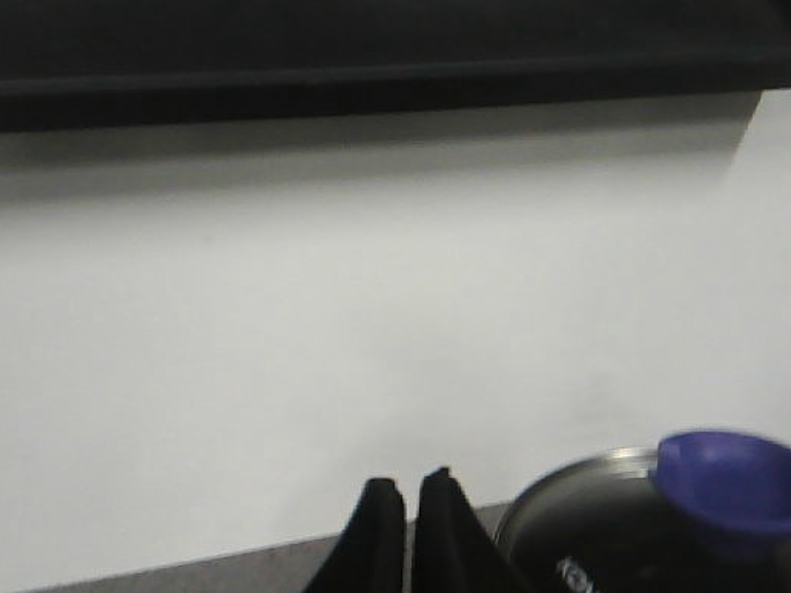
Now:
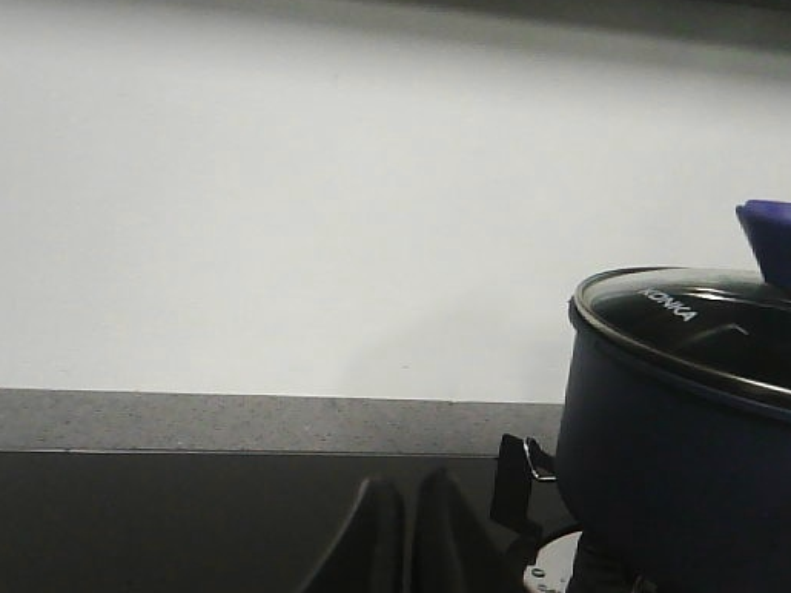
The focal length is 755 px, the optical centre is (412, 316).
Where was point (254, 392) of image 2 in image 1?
[185, 558]
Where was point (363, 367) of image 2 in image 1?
[297, 510]
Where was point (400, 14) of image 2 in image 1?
[268, 161]
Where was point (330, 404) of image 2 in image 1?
[269, 558]
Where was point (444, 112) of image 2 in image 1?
[337, 250]
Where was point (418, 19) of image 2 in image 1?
[289, 162]
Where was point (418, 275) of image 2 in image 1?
[339, 412]
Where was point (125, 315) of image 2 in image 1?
[27, 518]
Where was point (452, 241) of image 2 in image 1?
[369, 373]
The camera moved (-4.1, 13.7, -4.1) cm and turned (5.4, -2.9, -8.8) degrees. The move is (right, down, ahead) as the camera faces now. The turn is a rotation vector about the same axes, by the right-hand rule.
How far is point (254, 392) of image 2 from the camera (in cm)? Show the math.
In image 1: (185, 558)
Lens distortion: small
With the camera's turn undone = (185, 558) rotated by (-5.4, 2.9, 8.8) degrees = (179, 598)
Parallax in y = 598 − 392 = 206 px
Pixels from centre = 598 − 316 = 282 px
Depth = (focal length × move down − pixels from centre × move ahead) / parallax = (755 × 13.7 − 282 × (-4.1)) / 206 = (10343.5 − (-1156.2)) / 206 = 11499.7 / 206 = 55.8 cm
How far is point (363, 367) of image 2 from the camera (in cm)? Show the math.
In image 1: (297, 510)
Lens distortion: small
With the camera's turn undone = (297, 510) rotated by (-5.4, 2.9, 8.8) degrees = (299, 568)
Parallax in y = 568 − 367 = 201 px
Pixels from centre = 568 − 316 = 252 px
Depth = (focal length × move down − pixels from centre × move ahead) / parallax = (755 × 13.7 − 252 × (-4.1)) / 201 = (10343.5 − (-1033.2)) / 201 = 11376.7 / 201 = 56.6 cm
